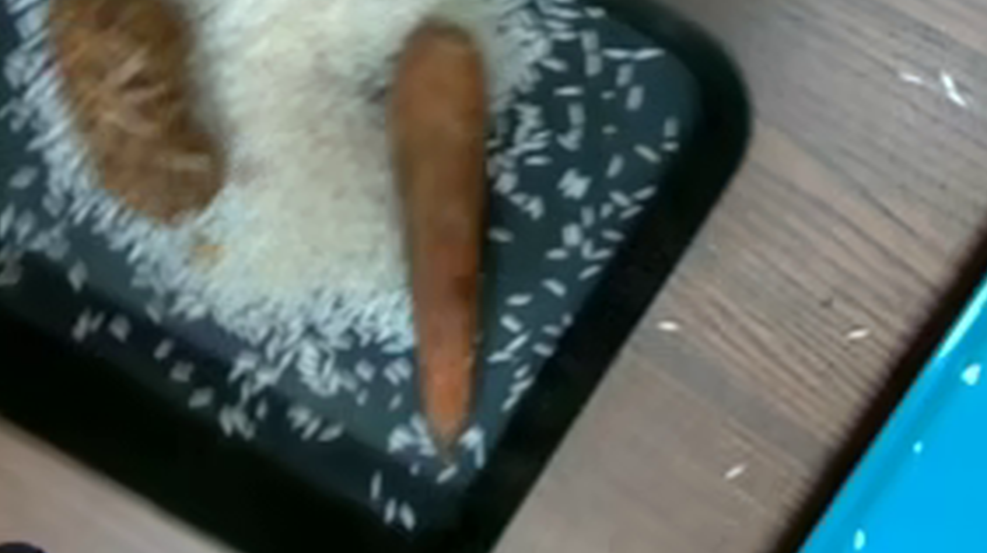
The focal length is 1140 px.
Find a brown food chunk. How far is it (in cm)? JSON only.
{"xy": [113, 22], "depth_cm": 29.2}
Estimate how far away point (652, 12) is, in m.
0.315
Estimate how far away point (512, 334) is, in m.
0.336
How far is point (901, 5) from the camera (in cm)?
31.8
